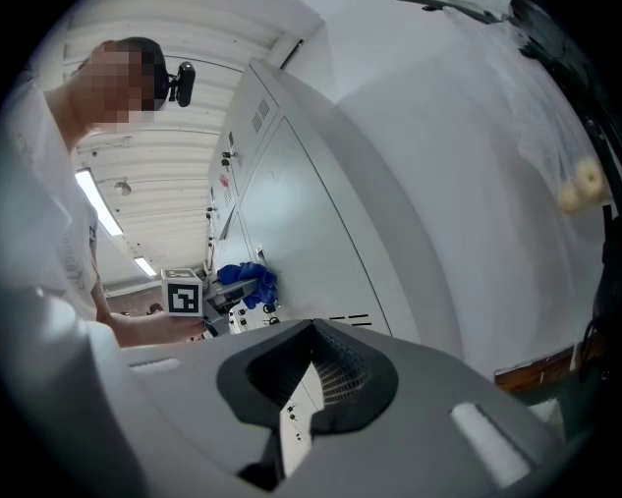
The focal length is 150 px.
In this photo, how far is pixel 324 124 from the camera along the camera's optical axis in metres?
0.189

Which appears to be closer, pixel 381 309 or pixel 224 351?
pixel 224 351

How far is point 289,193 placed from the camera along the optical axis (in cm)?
21.5

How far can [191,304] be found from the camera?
0.195 meters

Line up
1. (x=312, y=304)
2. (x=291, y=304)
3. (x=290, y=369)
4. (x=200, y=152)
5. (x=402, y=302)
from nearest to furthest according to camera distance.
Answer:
1. (x=290, y=369)
2. (x=402, y=302)
3. (x=312, y=304)
4. (x=291, y=304)
5. (x=200, y=152)

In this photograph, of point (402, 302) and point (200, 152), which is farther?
point (200, 152)

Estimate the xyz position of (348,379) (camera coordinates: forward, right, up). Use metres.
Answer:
(0.062, 0.020, -0.070)

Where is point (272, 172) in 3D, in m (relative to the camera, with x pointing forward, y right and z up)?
(0.239, -0.068, 0.135)

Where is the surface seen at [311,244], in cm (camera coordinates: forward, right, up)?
(19.9, 0.0, 0.7)

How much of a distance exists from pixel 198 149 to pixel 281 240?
6.402ft

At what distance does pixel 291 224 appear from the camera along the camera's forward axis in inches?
8.82

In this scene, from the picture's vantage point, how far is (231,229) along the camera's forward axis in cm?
47.1

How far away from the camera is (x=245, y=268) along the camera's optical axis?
0.940 feet

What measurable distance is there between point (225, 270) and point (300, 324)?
0.250 m

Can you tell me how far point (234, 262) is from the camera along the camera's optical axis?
1.664ft

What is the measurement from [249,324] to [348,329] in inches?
21.88

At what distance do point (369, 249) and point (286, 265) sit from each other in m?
0.154

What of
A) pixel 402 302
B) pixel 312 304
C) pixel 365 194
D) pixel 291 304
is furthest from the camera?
pixel 291 304

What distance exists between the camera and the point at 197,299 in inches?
7.94

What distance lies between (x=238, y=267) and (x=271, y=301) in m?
0.099

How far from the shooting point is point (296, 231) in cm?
21.8

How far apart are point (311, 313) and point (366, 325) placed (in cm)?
9.5

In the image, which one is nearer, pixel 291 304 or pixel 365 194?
pixel 365 194
